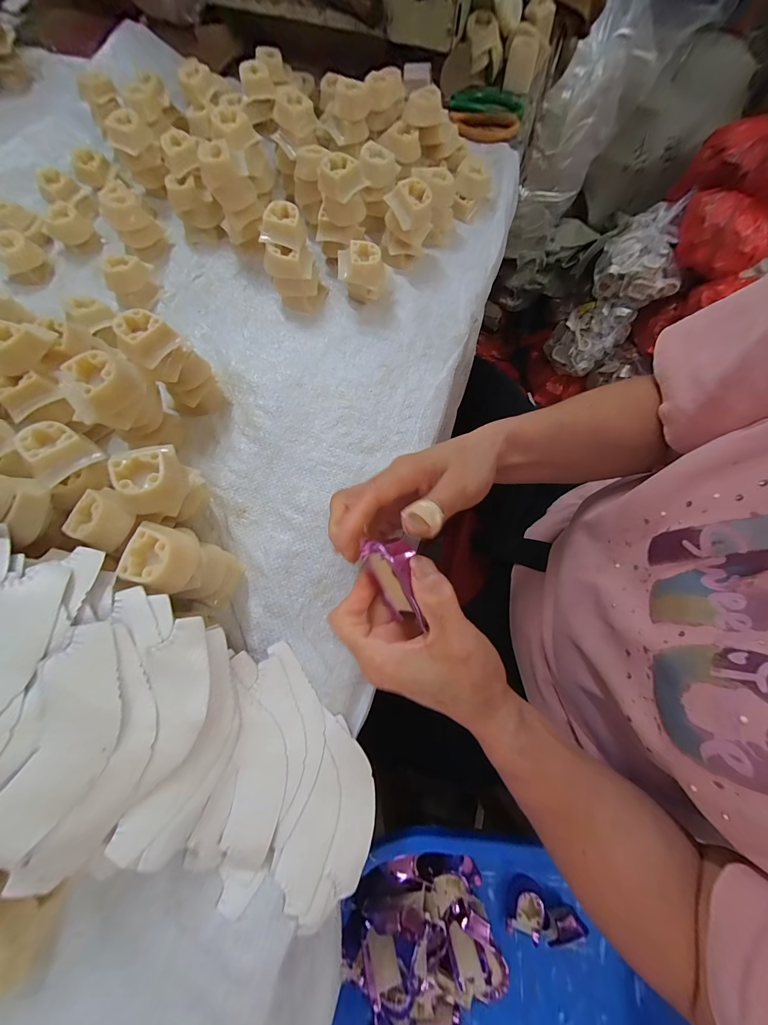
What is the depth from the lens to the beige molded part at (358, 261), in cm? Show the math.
Edges: (364, 239), (364, 287)
Real size across the line of sight ~ 4.8 cm
Size in pixels = 287 - 239 = 48 px
Focal length ~ 330 px
Depth = focal length * real size / size in pixels = 330 * 4.8 / 48 = 33.0 cm
